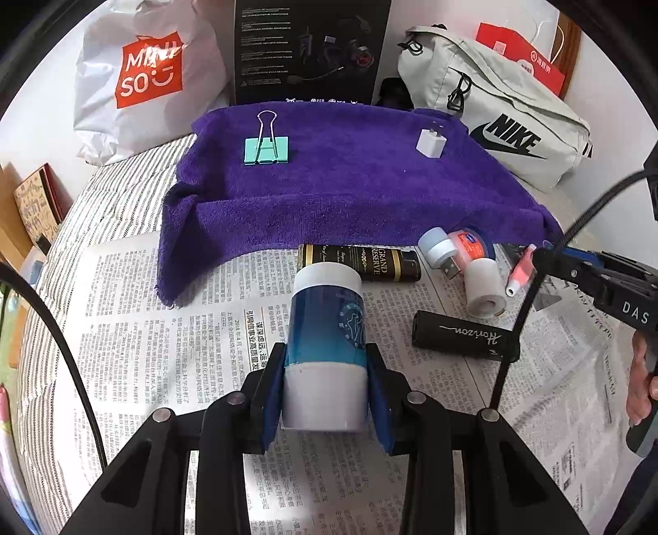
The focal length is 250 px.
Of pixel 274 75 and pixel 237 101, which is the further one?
pixel 237 101

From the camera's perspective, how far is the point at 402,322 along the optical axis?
0.144m

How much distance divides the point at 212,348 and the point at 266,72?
35.1cm

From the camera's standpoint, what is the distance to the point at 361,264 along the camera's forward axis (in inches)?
5.99

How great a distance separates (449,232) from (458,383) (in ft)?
0.355

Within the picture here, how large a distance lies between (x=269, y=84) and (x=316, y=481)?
418mm

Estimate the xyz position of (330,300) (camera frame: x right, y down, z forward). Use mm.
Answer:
(2, 6, 106)

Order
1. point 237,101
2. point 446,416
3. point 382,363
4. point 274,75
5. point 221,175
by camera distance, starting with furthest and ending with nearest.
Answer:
point 237,101 → point 274,75 → point 221,175 → point 382,363 → point 446,416

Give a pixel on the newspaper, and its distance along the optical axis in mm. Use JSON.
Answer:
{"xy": [164, 329], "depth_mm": 124}

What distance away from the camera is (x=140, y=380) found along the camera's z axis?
0.345 ft

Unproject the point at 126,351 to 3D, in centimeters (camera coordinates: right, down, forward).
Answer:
(-11.8, 3.9, 11.2)

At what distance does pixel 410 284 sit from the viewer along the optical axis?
160 millimetres

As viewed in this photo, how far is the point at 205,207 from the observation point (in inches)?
5.09

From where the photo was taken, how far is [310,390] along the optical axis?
0.286 feet

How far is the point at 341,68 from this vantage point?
0.866 feet

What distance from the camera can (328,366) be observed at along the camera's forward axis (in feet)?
0.298

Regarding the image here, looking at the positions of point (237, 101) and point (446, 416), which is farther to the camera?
point (237, 101)

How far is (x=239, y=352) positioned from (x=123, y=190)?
0.235m

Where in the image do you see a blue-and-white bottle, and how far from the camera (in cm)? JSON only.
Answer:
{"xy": [324, 350], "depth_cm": 9.4}
